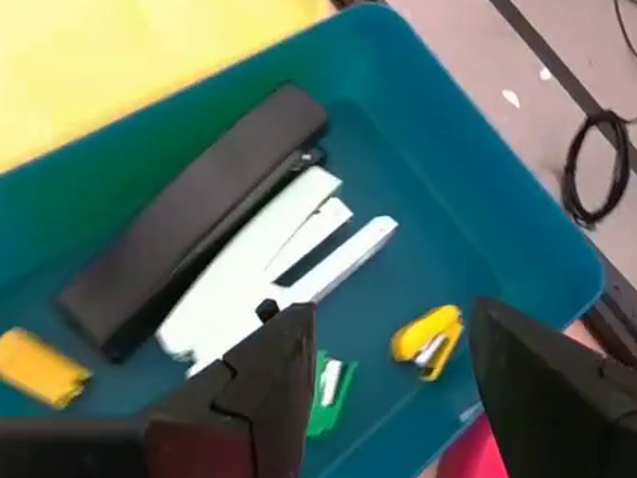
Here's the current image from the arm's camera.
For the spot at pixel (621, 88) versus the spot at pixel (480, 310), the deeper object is the spot at pixel (621, 88).
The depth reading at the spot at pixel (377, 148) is 12 in.
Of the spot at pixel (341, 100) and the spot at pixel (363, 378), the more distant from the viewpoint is the spot at pixel (341, 100).
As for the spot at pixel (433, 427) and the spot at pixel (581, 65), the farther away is the spot at pixel (581, 65).
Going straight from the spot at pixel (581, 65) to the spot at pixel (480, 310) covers 66 in.
